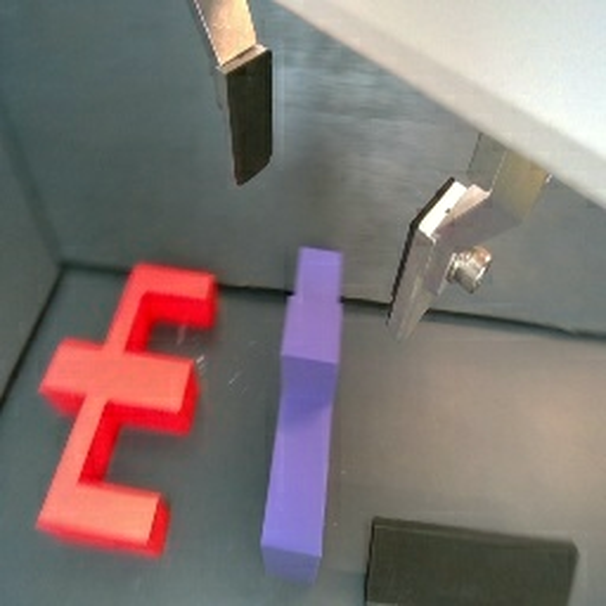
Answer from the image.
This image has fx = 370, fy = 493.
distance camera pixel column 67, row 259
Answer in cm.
Its depth is about 34.0 cm.

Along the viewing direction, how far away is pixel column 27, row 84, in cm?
Pixel column 27, row 84 sits about 32.1 cm away.

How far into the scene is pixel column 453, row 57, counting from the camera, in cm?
6.3 cm, roughly.

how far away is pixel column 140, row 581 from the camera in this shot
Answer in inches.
The depth is 9.1 in.

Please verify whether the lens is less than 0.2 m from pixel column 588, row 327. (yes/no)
No

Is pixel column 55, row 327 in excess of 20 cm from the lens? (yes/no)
Yes

